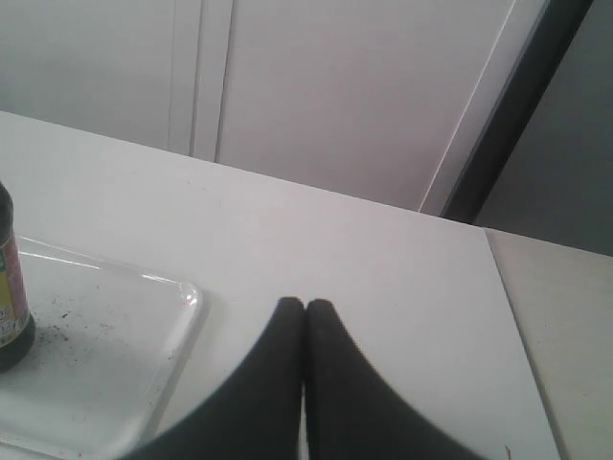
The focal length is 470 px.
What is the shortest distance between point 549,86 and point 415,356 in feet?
2.31

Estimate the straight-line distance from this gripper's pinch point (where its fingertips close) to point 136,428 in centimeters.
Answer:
32.0

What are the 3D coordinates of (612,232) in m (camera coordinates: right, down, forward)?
(0.700, 0.051, 1.086)

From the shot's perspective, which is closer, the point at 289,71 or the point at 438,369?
the point at 438,369

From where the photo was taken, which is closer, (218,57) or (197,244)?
(197,244)

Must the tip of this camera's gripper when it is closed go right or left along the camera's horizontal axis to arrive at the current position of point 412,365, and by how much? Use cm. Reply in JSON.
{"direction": "right", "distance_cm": 11.0}

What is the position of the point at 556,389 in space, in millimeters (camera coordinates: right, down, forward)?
(267, 190, 506)

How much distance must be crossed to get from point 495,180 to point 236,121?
623mm

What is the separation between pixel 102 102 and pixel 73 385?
93.1cm

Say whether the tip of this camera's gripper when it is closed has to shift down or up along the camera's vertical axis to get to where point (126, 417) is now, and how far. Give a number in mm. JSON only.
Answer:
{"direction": "down", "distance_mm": 135}

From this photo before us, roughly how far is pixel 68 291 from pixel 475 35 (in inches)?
34.39

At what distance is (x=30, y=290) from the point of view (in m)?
0.46

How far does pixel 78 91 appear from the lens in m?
1.16

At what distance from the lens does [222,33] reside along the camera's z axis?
103.3cm

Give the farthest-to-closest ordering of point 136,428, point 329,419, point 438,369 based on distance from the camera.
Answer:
point 438,369, point 136,428, point 329,419

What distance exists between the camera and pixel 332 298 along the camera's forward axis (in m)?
0.54

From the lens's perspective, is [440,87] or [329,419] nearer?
[329,419]

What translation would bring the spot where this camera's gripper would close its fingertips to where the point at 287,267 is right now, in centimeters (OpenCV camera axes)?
(-2.1, 3.7, 44.4)

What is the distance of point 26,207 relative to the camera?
55.9 centimetres

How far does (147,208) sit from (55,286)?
15.7cm

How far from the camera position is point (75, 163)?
2.121 feet

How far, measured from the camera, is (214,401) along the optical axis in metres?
0.07

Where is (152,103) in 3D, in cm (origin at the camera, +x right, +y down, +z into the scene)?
(-37.1, -25.8, 115.4)

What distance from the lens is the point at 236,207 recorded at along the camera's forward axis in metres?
0.64

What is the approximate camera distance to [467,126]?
105.8cm

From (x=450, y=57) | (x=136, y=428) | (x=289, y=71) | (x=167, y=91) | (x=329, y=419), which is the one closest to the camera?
(x=329, y=419)

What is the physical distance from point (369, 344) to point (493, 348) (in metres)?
0.15
